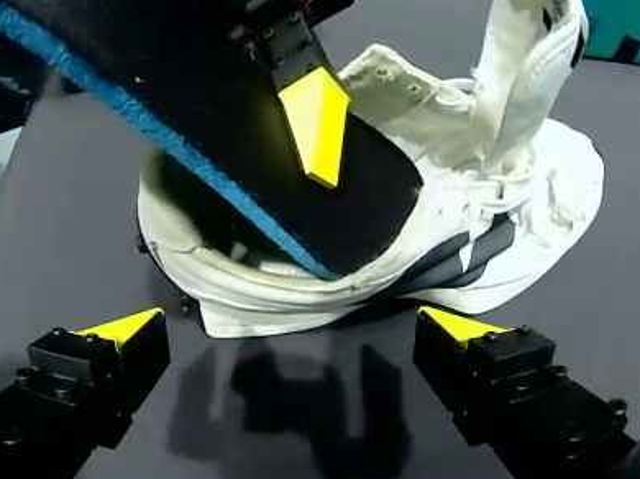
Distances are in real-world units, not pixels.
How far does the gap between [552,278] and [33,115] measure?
521 millimetres

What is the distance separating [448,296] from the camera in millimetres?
180

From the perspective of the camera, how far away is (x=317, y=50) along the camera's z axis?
121mm

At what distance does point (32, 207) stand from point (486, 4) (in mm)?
555

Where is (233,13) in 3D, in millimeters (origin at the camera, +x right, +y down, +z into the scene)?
(-41, -108, 139)

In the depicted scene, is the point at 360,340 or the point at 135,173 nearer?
the point at 360,340

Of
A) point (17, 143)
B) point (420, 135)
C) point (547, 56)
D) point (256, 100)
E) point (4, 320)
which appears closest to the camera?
point (547, 56)

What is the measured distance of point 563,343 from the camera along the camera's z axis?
187 mm

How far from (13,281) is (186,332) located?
0.17 metres

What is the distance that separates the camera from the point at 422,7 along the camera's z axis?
321mm

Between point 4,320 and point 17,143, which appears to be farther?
point 17,143

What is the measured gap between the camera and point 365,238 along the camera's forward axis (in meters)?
0.14

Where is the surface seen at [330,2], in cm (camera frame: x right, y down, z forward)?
(0.8, -11.7, 14.5)

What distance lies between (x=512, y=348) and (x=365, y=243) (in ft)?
0.24

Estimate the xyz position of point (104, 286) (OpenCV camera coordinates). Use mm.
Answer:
(-150, 38, 210)

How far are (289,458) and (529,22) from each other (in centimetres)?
24.6

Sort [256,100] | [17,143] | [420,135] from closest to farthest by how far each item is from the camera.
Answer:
[256,100] < [420,135] < [17,143]

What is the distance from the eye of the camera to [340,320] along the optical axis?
0.666 feet

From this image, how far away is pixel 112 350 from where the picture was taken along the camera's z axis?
72 mm

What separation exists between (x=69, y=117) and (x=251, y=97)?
298 mm

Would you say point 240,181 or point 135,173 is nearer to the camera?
point 240,181

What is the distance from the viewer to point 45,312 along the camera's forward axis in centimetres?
20.1

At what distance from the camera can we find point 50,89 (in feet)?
0.96
